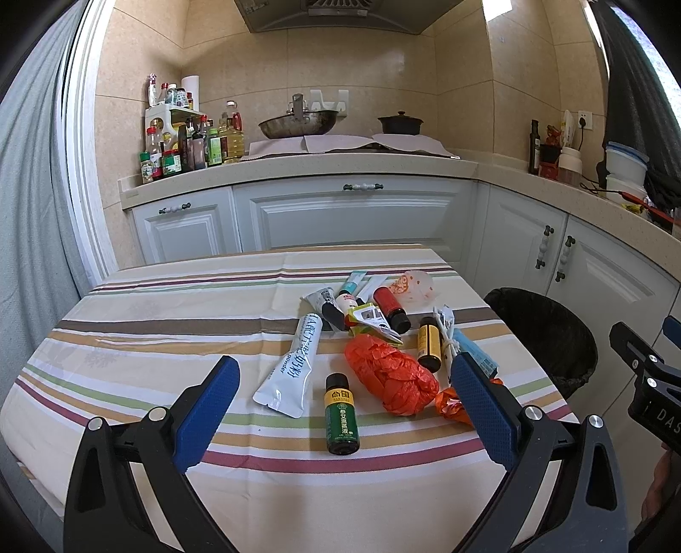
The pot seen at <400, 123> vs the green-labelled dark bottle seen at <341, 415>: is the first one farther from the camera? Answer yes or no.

yes

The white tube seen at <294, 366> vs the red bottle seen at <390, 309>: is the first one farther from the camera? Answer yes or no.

no

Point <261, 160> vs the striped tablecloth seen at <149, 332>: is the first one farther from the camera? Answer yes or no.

yes

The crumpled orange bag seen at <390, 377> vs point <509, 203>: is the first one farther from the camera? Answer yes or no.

no

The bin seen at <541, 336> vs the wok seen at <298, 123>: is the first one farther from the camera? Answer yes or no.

no

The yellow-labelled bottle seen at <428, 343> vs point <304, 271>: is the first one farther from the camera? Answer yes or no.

no

